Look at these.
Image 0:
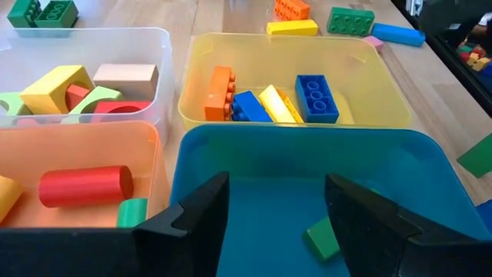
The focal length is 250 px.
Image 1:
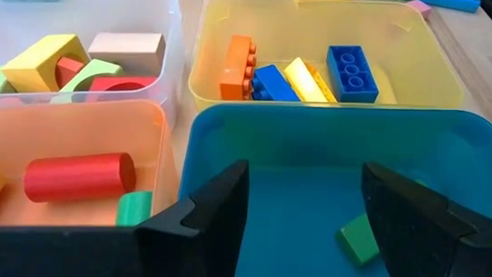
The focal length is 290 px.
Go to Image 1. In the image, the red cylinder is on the left.
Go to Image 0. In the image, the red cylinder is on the left.
